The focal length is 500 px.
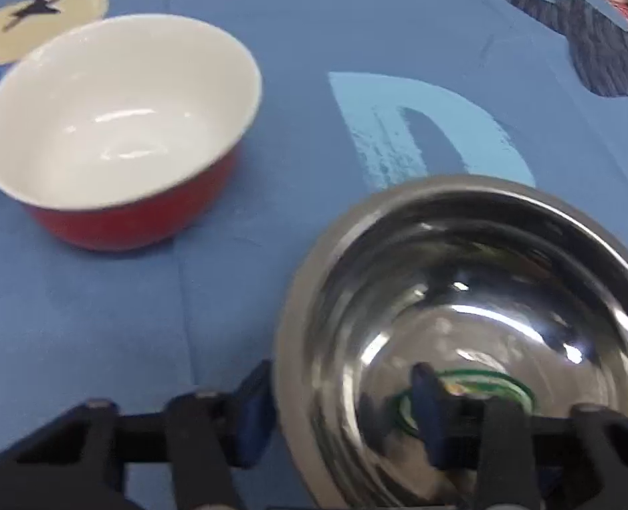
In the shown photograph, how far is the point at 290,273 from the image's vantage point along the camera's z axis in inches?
7.67

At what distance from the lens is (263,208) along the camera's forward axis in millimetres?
210

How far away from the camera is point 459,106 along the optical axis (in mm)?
269

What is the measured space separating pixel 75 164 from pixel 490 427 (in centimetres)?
18.7

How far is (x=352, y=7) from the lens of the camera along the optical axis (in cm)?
31.9

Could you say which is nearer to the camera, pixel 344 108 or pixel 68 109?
pixel 68 109

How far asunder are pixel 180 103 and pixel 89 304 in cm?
9.4

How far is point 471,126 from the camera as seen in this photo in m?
0.260

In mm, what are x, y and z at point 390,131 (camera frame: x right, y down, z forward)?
(39, -63, 248)

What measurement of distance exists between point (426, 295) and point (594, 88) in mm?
257

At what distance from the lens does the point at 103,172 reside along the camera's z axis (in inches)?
7.75

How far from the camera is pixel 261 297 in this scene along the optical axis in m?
0.187

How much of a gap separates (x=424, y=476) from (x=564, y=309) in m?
0.082

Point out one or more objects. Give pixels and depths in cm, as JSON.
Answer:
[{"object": "blue tablecloth", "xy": [15, 343], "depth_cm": 16.3}, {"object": "steel bowl", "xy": [489, 303], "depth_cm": 17.7}]

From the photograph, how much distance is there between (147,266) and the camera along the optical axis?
18.8 cm

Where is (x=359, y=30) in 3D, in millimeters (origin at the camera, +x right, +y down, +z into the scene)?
(27, -146, 301)

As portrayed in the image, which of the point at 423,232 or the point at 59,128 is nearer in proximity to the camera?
the point at 423,232

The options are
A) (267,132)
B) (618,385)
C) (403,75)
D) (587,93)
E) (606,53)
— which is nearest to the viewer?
(618,385)
